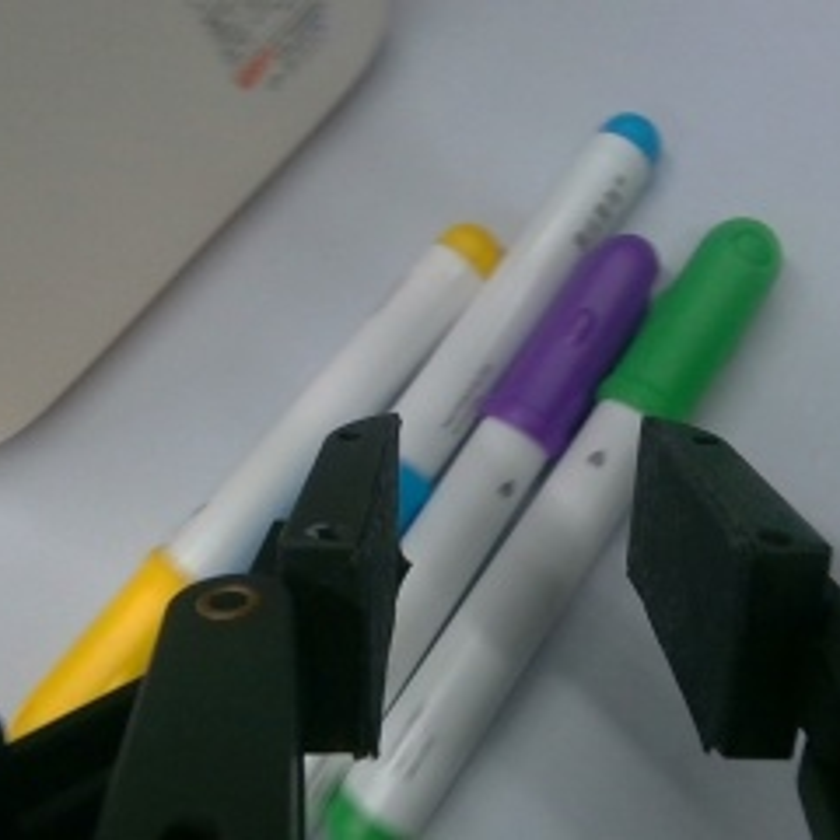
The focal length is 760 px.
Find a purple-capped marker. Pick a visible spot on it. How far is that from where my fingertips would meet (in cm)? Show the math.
Where the fingertips would meet: pixel (504, 464), depth: about 11.2 cm
Purple-capped marker: pixel (540, 400), depth: about 14.3 cm
Ahead = object depth - fingertip depth = 14.3 - 11.2 = 3.1 cm
Right of the fingertips: about 0.9 cm
Down from the fingertips: about -1.0 cm
Distance = sqrt(ahead^2 + right^2 + down^2) = sqrt(3.1^2 + 0.9^2 + (-1.0)^2) = 3.4 cm
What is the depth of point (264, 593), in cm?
7.0
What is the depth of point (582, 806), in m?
0.13
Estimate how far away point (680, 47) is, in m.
0.18
